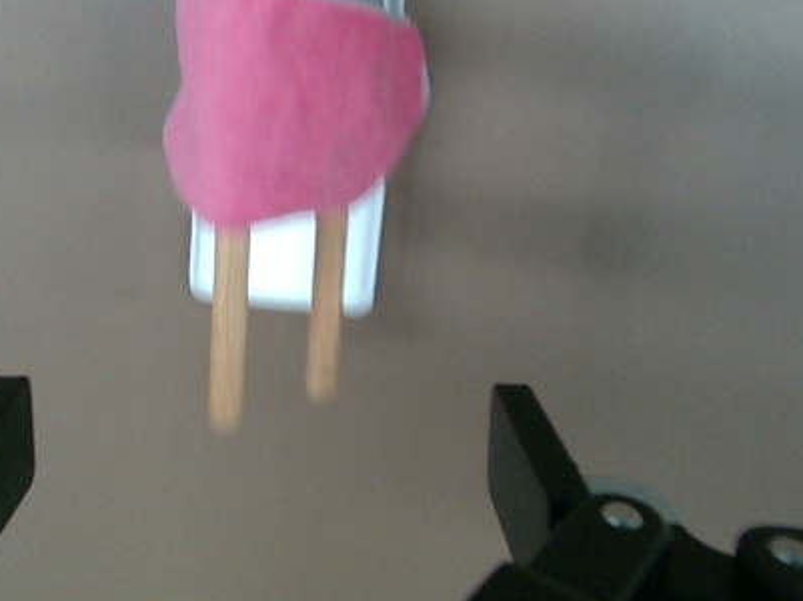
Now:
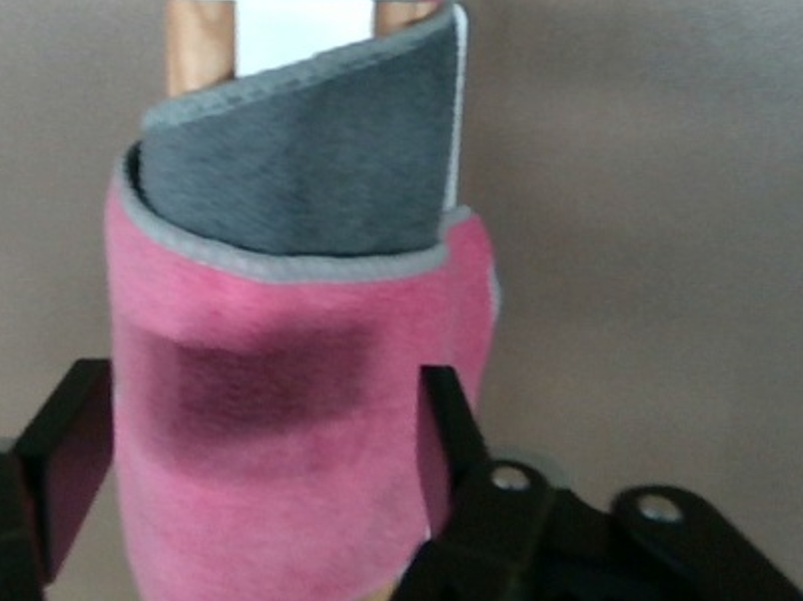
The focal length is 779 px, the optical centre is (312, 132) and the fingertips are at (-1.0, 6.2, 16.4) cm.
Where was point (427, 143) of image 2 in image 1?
out of view
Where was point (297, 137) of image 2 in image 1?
out of view
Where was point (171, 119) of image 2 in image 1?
out of view
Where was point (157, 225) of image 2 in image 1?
out of view
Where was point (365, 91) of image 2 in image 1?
out of view
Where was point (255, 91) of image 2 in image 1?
out of view
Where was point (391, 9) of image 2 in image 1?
out of view
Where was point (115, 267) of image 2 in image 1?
out of view
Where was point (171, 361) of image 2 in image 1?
[220, 37]
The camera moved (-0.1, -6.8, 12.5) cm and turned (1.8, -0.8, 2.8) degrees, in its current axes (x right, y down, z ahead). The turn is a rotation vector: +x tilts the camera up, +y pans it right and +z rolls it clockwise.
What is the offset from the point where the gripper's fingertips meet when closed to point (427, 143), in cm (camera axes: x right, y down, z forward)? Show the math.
Match in image 1: out of view, so can't triangulate
Depth by eye ≈ 17.6 cm
Right of the camera = (x - centre x) * depth / focal length = (427 - 312) * 17.6 / 779 = 2.6 cm
Down from the camera = (y - centre y) * depth / focal length = (143 - 132) * 17.6 / 779 = 0.2 cm
Offset = (right, down, depth) - fingertips = (2.6, 0.2, 17.6) - (-1.0, 6.2, 16.4) = (3.6, -6.0, 1.2) cm
Is that point where the fingertips would close? no
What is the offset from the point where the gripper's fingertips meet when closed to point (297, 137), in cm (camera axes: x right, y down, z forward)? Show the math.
Match in image 1: out of view, so can't triangulate
Depth by eye ≈ 15.8 cm
Right of the camera = (x - centre x) * depth / focal length = (297 - 312) * 15.8 / 779 = -0.3 cm
Down from the camera = (y - centre y) * depth / focal length = (137 - 132) * 15.8 / 779 = 0.1 cm
Offset = (right, down, depth) - fingertips = (-0.3, 0.1, 15.8) - (-1.0, 6.2, 16.4) = (0.7, -6.1, -0.6) cm
Is that point where the fingertips would close? no
